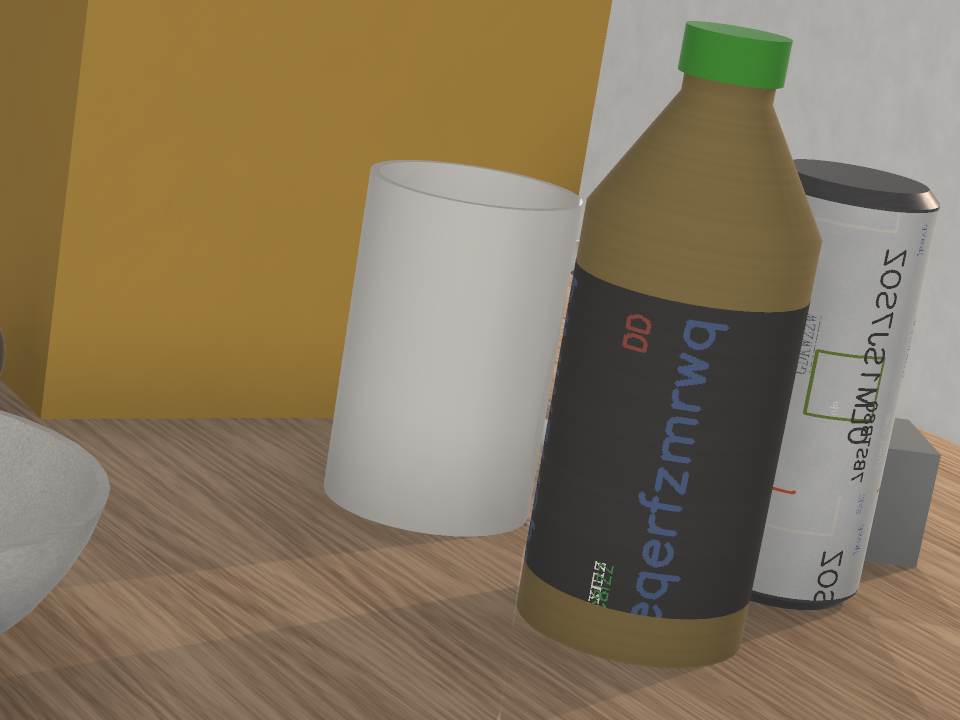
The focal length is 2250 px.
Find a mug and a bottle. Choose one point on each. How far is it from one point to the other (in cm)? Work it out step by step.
Mug: at (450, 346), depth ≈ 70.1 cm
Bottle: at (676, 371), depth ≈ 61.6 cm
Gap across the image ≈ 6.3 cm
Depth gap = 70.1 - 61.6 = 8.5 cm
Distance = sqrt(gap across the image^2 + depth gap^2) = sqrt(6.3^2 + 8.5^2) = 10.6 cm
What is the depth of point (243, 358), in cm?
79.8
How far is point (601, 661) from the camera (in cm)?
63.6
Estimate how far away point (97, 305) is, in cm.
76.5
